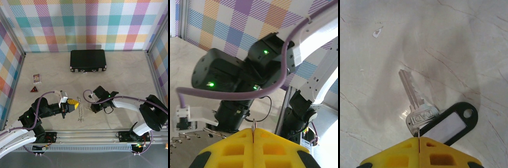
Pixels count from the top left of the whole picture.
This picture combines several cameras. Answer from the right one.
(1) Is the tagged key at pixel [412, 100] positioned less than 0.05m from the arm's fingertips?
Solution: yes
